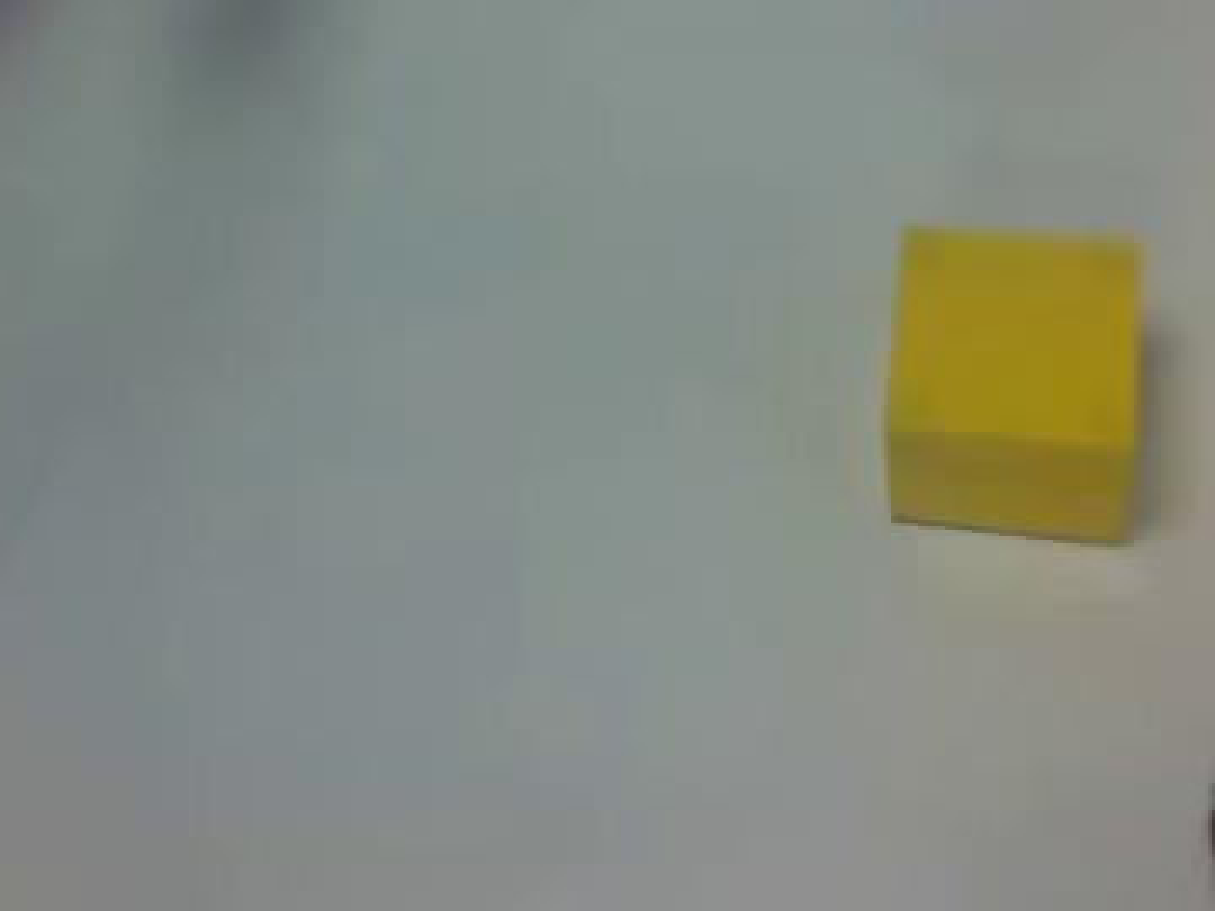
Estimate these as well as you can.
(1) Measuring x from the photo's centre, increasing to the right, is the yellow cube @ [1017, 339]'s horizontal error positive or negative?
A. positive
B. negative
Solution: A
(2) If the right half of the photo were blacked out, could you still see the yellow cube @ [1017, 339]?
A. no
B. yes
Solution: A
